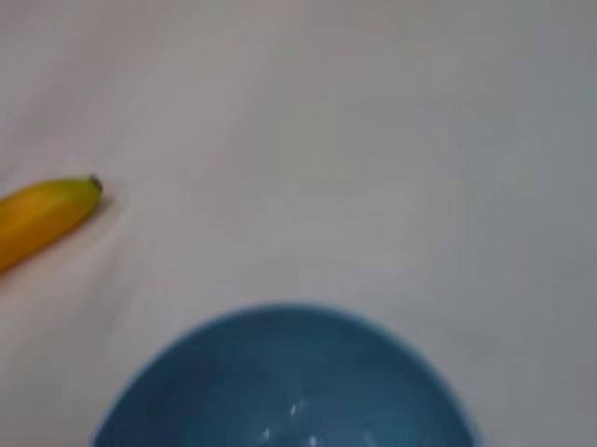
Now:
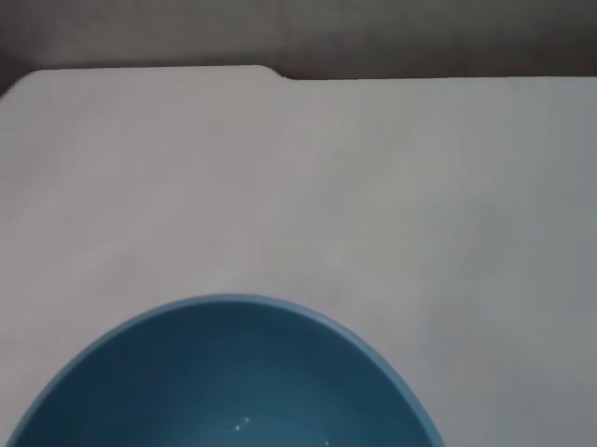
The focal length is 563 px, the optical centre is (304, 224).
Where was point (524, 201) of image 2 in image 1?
[515, 44]
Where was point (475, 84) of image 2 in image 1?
out of view
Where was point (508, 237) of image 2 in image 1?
[493, 78]
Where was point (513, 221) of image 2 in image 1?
[500, 63]
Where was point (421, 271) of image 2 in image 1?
[402, 109]
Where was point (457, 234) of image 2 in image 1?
[443, 74]
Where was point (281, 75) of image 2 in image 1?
out of view
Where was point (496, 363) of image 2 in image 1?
[462, 194]
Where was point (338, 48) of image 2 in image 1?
out of view
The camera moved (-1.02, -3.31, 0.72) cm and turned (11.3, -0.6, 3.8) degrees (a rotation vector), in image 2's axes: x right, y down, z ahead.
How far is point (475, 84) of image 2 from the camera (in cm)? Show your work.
Match in image 1: out of view, so can't triangulate
Depth by eye ~ 43.6 cm
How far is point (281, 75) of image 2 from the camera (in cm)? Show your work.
Match in image 1: out of view, so can't triangulate
Depth by eye ~ 55.9 cm
